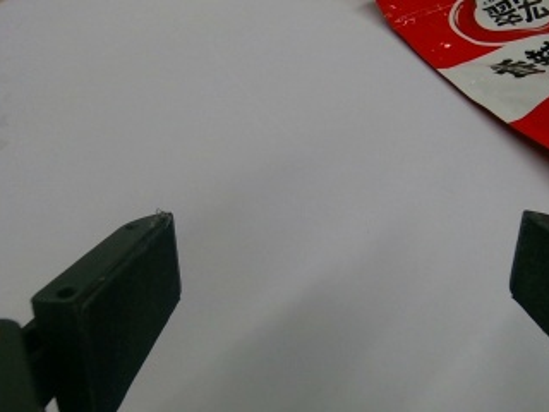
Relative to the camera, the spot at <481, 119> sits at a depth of nineteen centimetres.
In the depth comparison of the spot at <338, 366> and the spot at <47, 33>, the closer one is the spot at <338, 366>.
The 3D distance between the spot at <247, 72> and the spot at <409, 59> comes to ten centimetres.
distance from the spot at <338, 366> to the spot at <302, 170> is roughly nine centimetres
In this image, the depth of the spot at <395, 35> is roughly twenty-four centimetres.
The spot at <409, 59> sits twenty-three centimetres from the camera.
